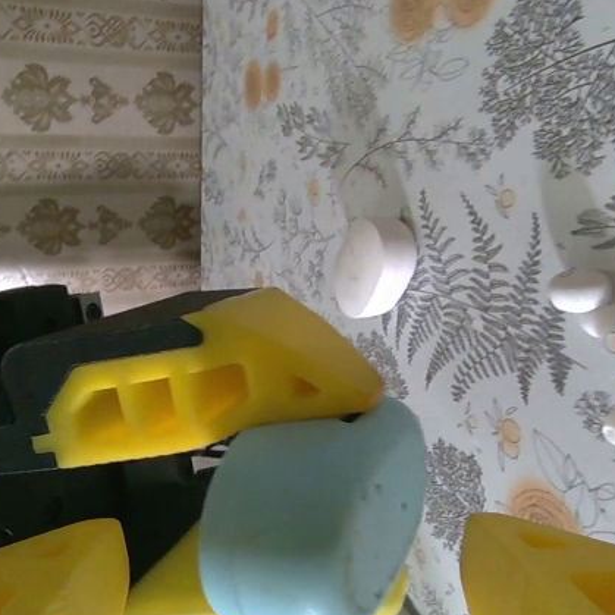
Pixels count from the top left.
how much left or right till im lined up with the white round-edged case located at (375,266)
right 45 mm
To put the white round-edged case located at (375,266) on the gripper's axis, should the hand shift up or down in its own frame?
down
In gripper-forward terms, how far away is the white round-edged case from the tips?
205 mm
